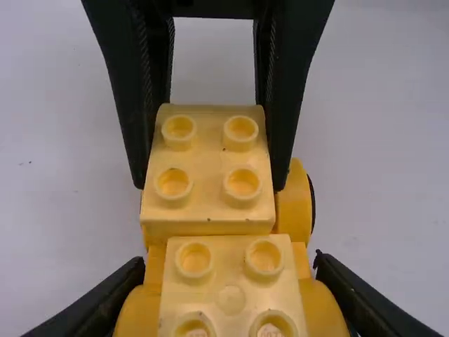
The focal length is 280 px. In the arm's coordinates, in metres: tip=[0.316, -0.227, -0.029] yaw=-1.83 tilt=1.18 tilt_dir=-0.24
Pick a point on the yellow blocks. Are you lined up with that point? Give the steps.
Yellow blocks: pixel (231, 298)
Going straight down, the gripper lands at: (231, 270)
Offset right in the image: about 0.002 m
Offset up in the image: about -0.018 m
Image right, in the arm's axes = (cos(yaw), sin(yaw)) = (cos(-1.83), sin(-1.83)) = (-0.256, -0.967)
Image up, in the arm's axes = (-sin(yaw), cos(yaw)) = (0.967, -0.256)
Move = offset right * image right + offset up * image up = 0.002 * (-0.256, -0.967) + (-0.018) * (0.967, -0.256) = (-0.018, 0.003) m
Goal = tip + move = (0.316, -0.227) + (-0.018, 0.003) = (0.298, -0.224) m
Distance to move = sqrt((-0.018)^2 + 0.003^2) = 0.018 m
Lined up (within 0.02 m)? 0.018 < 0.02, so yes
